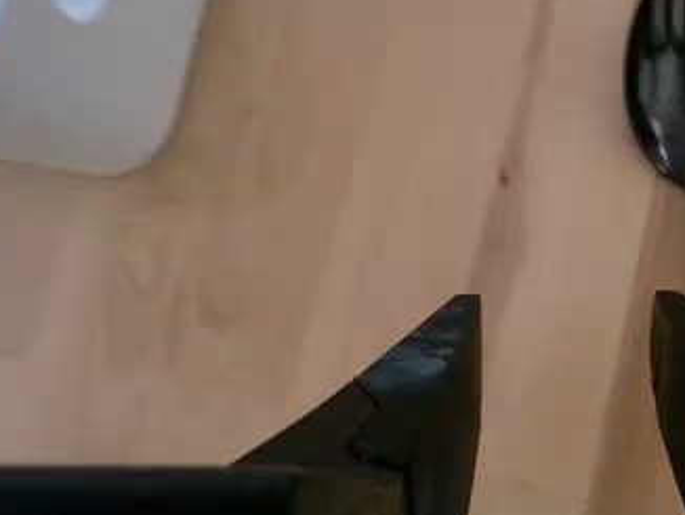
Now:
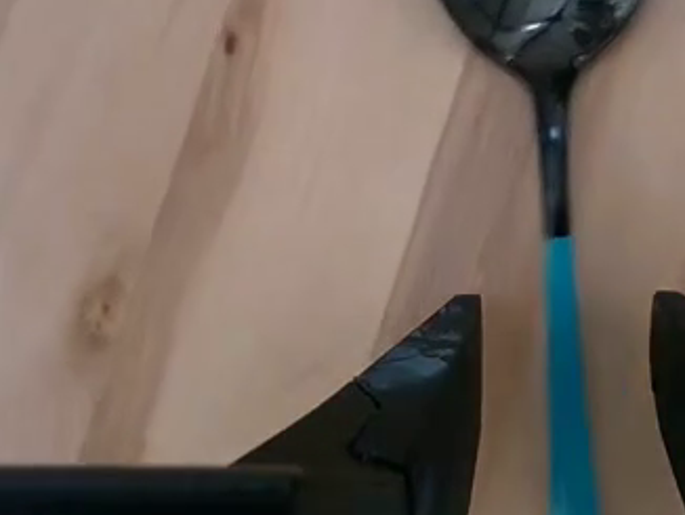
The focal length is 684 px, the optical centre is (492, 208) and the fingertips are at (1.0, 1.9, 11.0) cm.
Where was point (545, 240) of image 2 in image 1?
out of view
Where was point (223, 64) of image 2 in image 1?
[501, 193]
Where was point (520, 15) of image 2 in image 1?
out of view
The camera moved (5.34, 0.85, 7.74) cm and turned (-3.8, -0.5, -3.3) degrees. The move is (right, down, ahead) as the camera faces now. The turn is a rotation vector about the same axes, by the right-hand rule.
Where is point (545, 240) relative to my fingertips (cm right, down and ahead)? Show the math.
Match in image 1: out of view, so can't triangulate
Estimated depth ≈ 10.9 cm
Right of the camera = (x - centre x) × depth / focal length = (545 - 492) × 10.9 / 684 = 0.8 cm
Down from the camera = (y - centre y) × depth / focal length = (240 - 208) × 10.9 / 684 = 0.5 cm
From the fingertips = (right, down, depth) - fingertips = (0.8, 0.5, 10.9) - (1.0, 1.9, 11.0) = (-0.2, -1.4, -0.1) cm
Between the fingers? maybe
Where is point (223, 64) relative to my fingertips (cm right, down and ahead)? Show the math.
Match in image 1: (501, 193)
Lens distortion: small
With the camera's turn undone = (501, 193) rotated by (3.8, 0.5, 3.3) degrees = (509, 148)
Parallax in x = 509 - 223 = 286 px
Pixels from centre = 509 - 492 = 17 px
Depth = (focal length × move right - pixels from centre × move ahead) / parallax = (684 × 5.34 - 17 × 7.74) / 286 = (3652.56 - 131.58) / 286 = 3520.98 / 286 = 12.3 cm
Right of the camera = (x - centre x) × depth / focal length = (223 - 492) × 12.3 / 684 = -4.8 cm
Down from the camera = (y - centre y) × depth / focal length = (64 - 208) × 12.3 / 684 = -2.6 cm
From the fingertips = (right, down, depth) - fingertips = (-4.8, -2.6, 12.3) - (1.0, 1.9, 11.0) = (-5.8, -4.5, 1.3) cm
Between the fingers? no
